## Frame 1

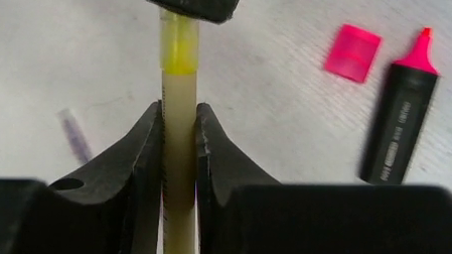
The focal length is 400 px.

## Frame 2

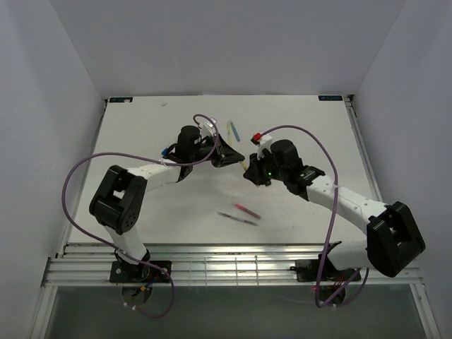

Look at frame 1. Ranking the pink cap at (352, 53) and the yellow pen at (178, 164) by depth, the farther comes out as the pink cap.
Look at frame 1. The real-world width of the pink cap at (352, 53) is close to 2.6 cm.
